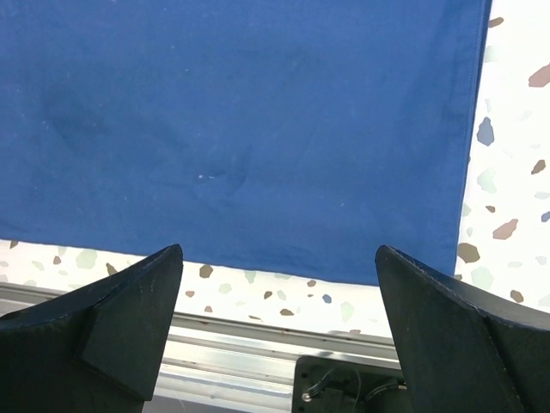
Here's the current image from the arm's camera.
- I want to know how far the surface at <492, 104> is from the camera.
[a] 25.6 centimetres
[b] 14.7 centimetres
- a
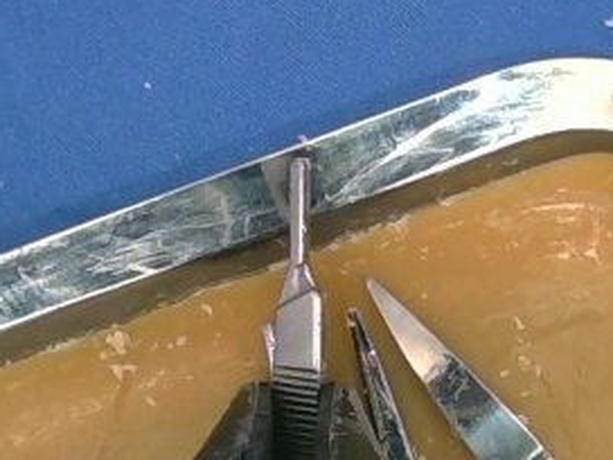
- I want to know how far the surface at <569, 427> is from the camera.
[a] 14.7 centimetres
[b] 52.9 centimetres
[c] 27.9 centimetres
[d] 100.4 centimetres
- a
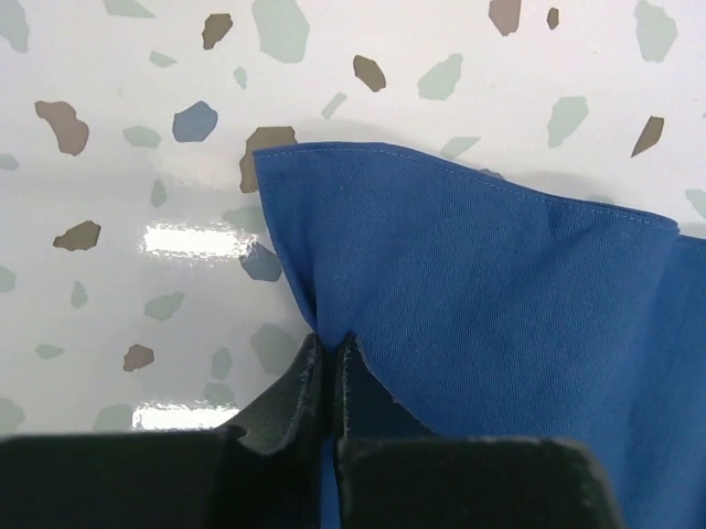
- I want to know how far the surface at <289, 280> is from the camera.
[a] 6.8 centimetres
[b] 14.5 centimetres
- b
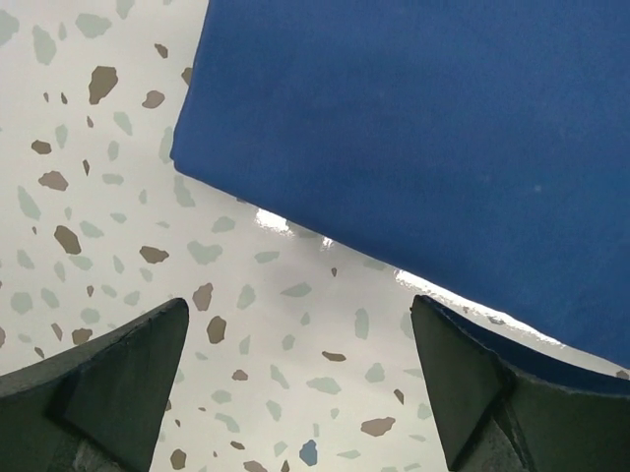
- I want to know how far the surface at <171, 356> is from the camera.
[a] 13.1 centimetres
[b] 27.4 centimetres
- a
